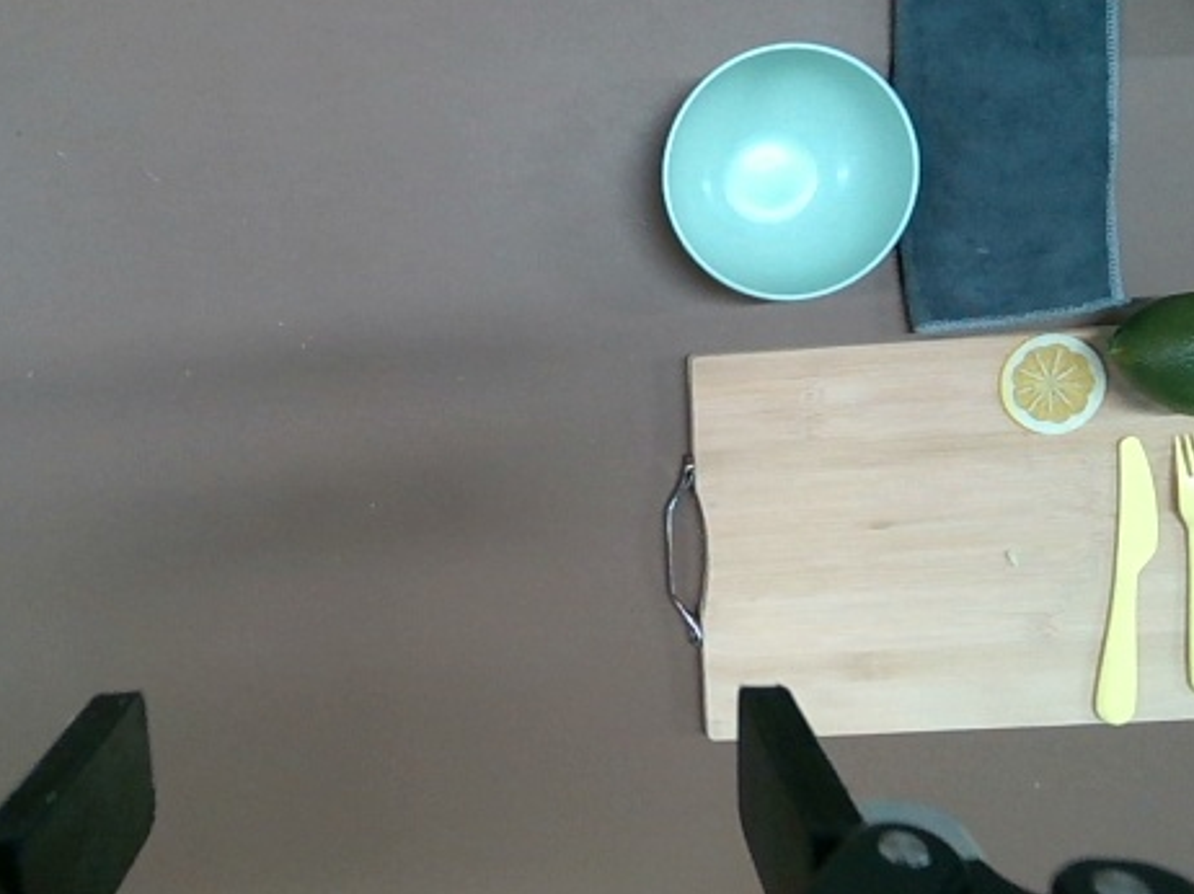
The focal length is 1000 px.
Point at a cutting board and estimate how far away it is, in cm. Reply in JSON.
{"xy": [923, 546], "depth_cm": 58.1}
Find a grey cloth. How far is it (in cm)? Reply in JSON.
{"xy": [1009, 104], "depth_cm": 55.8}
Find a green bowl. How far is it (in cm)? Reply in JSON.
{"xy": [789, 174], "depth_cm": 56.2}
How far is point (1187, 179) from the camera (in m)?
0.56
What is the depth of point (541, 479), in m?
0.60
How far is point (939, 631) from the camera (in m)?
0.59
